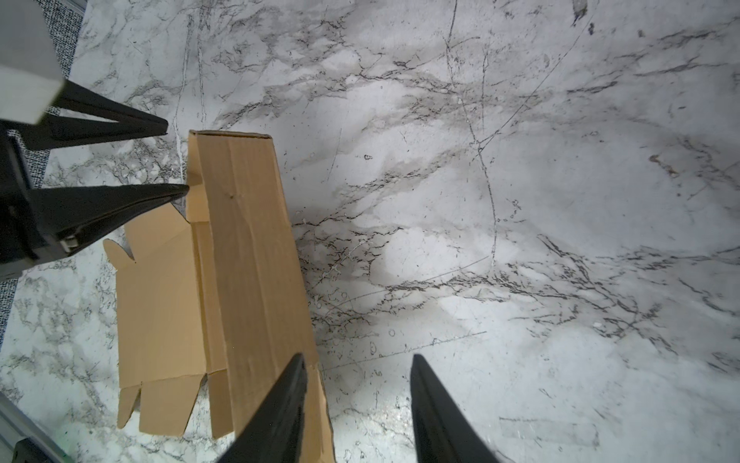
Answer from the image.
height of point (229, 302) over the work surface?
about 12.1 cm

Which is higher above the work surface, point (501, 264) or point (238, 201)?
point (238, 201)

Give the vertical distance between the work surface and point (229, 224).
about 11.8 cm

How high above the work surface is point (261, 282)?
about 10.6 cm

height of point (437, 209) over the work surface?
about 0.0 cm

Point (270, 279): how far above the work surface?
about 10.2 cm

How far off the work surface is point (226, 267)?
about 11.9 cm

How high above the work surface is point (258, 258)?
about 10.6 cm

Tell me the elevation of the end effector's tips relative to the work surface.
about 13.8 cm

